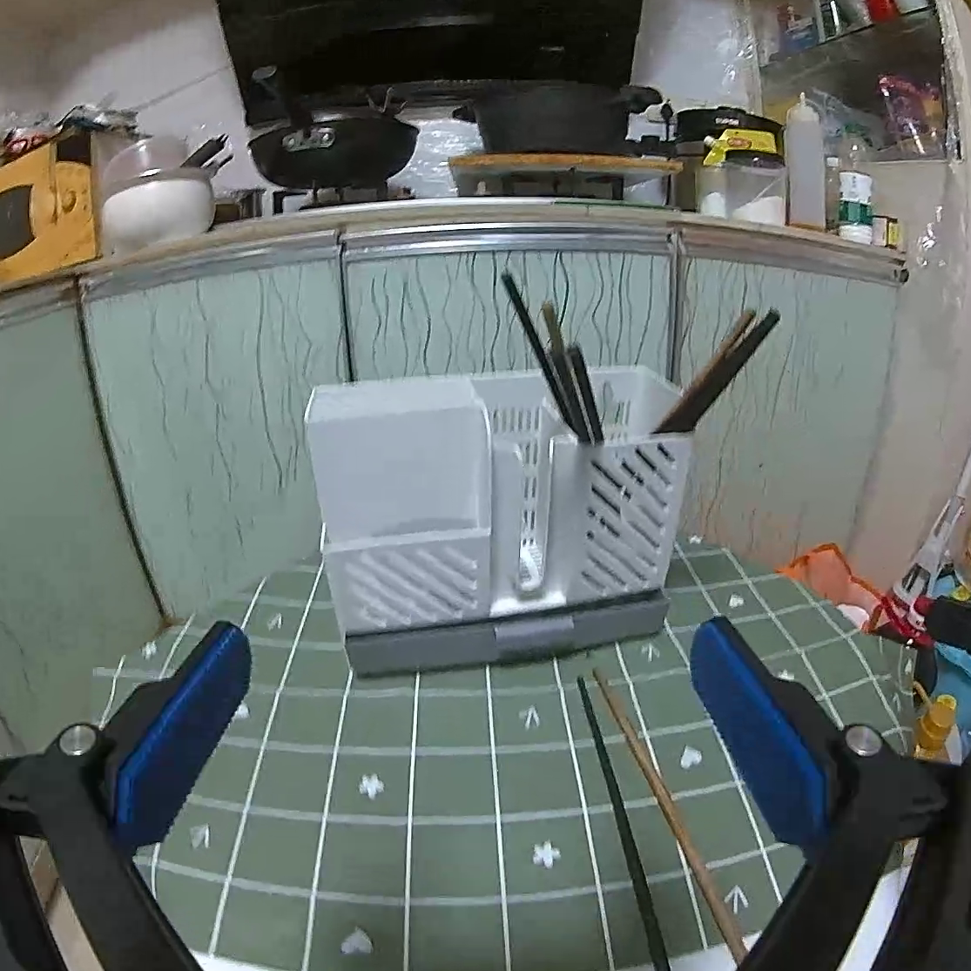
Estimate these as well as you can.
Input: Which vertical direction in the frame gets the pot located at x=522, y=117 over to the white utensil holder located at x=576, y=525?
Output: Down
Input: Based on the photo, is the white utensil holder located at x=576, y=525 too wide to grip with fingers that open to 39cm? (yes/no)
Output: No
Input: The pot located at x=522, y=117 is where the white utensil holder located at x=576, y=525 needs to go. Does it have to move closer to the camera or farther from the camera?
Output: Farther
